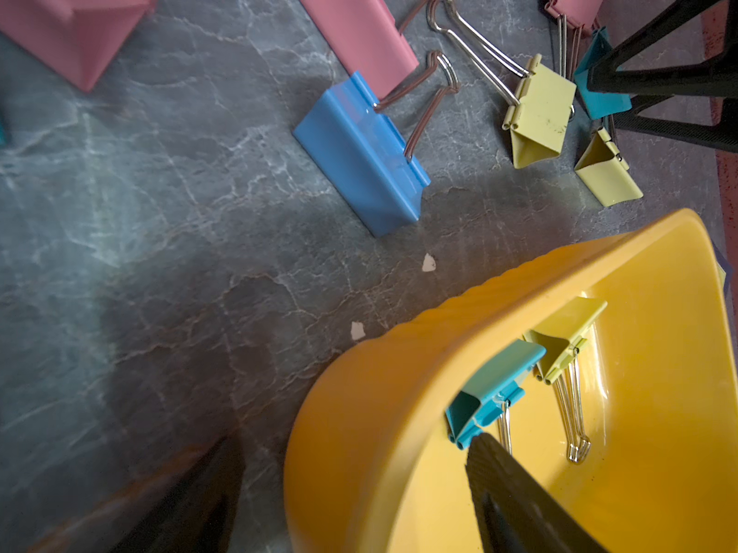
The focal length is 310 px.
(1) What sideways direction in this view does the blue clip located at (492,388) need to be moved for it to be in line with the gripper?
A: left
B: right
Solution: A
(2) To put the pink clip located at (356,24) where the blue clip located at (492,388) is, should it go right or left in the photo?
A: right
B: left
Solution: A
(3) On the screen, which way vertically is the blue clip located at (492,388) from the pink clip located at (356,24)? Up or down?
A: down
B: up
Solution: A
